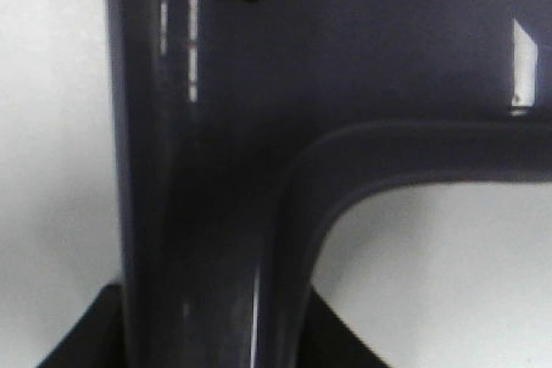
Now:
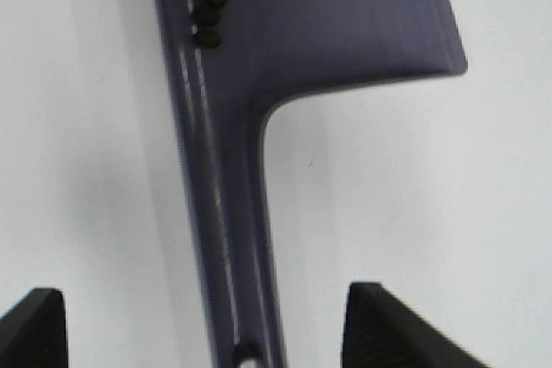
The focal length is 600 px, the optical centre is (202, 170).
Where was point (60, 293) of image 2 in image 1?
on the gripper
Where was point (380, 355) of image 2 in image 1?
on the gripper
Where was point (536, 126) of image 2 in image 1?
out of view
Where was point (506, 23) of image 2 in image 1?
out of view
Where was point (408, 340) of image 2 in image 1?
on the gripper
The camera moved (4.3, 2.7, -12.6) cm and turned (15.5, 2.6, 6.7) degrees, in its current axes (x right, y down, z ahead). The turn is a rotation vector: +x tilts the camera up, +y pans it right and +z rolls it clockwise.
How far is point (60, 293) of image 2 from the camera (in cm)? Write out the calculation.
In image 1: it moves with the camera, so can't triangulate
Estimated depth ≈ 11.5 cm
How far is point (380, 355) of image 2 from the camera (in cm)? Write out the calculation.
In image 1: it moves with the camera, so can't triangulate
Estimated depth ≈ 10.1 cm
